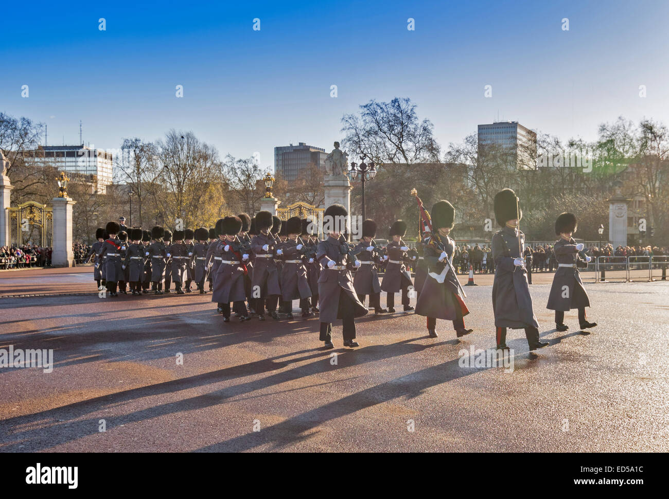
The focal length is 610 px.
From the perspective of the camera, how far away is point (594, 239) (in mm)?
41656

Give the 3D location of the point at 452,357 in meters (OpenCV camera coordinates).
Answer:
(1.45, 1.33, 7.46)

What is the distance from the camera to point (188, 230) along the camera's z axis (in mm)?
17672

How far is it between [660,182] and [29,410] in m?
54.3

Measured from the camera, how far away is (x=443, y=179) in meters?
43.3

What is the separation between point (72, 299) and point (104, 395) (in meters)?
10.1

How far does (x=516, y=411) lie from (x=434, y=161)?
1594 inches

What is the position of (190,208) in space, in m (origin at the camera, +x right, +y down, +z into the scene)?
(-10.59, -3.00, 44.50)

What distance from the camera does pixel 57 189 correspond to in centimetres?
4641

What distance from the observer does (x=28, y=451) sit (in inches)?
166

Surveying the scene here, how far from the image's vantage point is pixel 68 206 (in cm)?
3086

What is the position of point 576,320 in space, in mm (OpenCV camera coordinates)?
(4377, 1279, 10961)

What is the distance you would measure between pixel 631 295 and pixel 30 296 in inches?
619

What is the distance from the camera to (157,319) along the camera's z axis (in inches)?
436

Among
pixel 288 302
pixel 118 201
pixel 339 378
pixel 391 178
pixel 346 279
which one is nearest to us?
pixel 339 378

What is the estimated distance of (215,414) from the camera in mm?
5047

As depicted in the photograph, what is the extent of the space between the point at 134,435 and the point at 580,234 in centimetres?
4232

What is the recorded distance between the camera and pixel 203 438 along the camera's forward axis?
444 centimetres

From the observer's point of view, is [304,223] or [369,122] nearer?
[304,223]

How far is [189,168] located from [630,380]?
41.7 meters

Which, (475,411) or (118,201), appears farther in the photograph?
(118,201)

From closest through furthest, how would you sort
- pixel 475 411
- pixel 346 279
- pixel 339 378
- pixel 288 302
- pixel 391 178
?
pixel 475 411 → pixel 339 378 → pixel 346 279 → pixel 288 302 → pixel 391 178

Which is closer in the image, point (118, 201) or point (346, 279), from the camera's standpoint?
point (346, 279)
